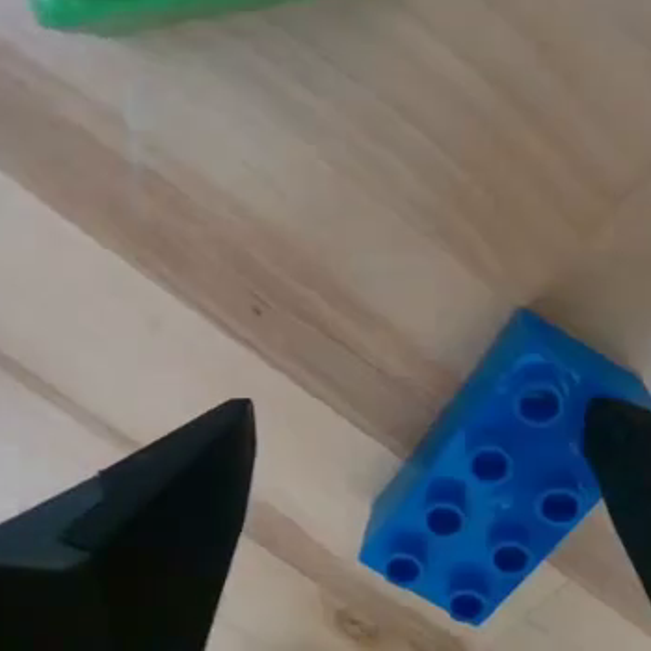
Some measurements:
The Euclidean distance from the gripper fingertips to the green block @ (88, 8) is 93 mm.
The gap from the gripper tips to the blue block @ (493, 490) is around 18 mm.
